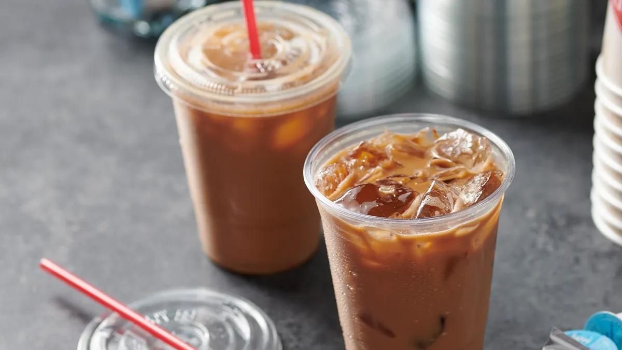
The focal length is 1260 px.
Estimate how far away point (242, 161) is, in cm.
62.7
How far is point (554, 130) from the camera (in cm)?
76.2
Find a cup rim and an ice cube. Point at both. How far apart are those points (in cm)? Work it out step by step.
Cup rim: at (396, 120), depth ≈ 59.9 cm
Ice cube: at (377, 198), depth ≈ 53.8 cm
Gap across the image ≈ 3.8 cm
Depth gap = 59.9 − 53.8 = 6.1 cm
Straight-line distance = √(gap across the image² + depth gap²) = √(3.8² + 6.1²) = 7.2 cm
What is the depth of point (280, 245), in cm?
66.5
